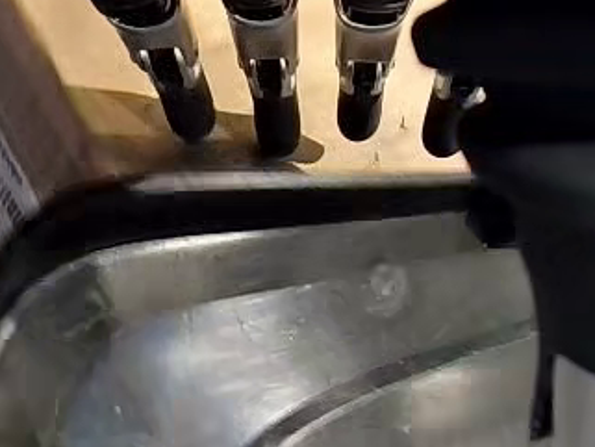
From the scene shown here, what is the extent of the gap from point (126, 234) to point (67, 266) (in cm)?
1.2

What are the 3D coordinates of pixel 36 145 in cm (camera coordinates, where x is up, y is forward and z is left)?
(2.3, 17.8, 7.8)

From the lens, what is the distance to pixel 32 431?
0.357 ft

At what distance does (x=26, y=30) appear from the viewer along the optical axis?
0.554 feet

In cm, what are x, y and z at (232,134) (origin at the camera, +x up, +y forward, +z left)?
(2.5, 17.1, 1.9)

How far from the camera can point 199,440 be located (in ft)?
0.420

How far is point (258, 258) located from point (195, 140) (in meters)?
0.052

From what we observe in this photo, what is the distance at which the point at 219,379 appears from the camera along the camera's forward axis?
0.424 feet

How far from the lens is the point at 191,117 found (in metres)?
0.154

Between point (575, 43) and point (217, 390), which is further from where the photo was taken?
point (217, 390)

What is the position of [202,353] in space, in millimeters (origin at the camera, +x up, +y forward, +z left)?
(-29, 128, 21)

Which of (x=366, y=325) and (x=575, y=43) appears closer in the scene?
(x=575, y=43)

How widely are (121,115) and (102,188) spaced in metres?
0.050

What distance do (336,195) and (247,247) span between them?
0.076 ft

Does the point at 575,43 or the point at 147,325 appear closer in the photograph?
the point at 575,43

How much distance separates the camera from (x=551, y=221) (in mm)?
60

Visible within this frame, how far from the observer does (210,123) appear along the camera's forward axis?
0.163m

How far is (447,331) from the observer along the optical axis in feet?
0.501

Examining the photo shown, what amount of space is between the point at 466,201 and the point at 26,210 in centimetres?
13.6

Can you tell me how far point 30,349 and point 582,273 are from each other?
94mm

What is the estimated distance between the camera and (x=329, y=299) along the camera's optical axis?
13.8 centimetres
